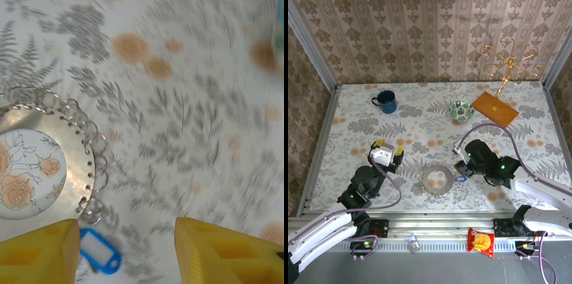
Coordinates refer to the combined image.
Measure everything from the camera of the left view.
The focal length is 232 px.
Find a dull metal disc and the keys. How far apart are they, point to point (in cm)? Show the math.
Dull metal disc: pixel (74, 160), depth ≈ 22.7 cm
Keys: pixel (100, 252), depth ≈ 20.6 cm
Offset across the image ≈ 8.6 cm
Depth offset = 22.7 - 20.6 = 2.1 cm
Distance = sqrt(offset across the image^2 + depth offset^2) = sqrt(8.6^2 + 2.1^2) = 8.9 cm
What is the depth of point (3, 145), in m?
0.22
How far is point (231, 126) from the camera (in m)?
0.26
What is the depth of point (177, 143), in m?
0.24
